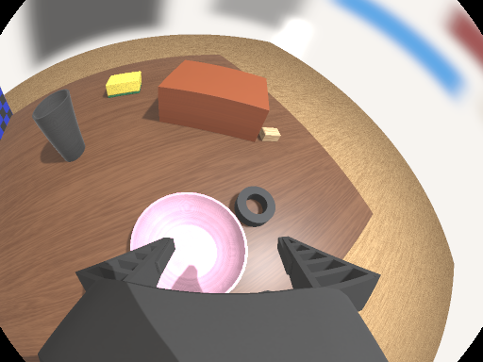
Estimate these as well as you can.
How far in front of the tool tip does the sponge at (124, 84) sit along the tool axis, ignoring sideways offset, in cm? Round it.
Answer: ~25cm
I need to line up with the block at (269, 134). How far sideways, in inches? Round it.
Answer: 3in to the right
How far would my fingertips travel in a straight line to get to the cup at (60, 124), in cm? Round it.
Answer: ~28cm
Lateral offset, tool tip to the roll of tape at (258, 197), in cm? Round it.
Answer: 4cm to the right
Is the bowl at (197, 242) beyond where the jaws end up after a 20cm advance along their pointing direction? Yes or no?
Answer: no
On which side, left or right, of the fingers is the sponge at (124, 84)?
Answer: left
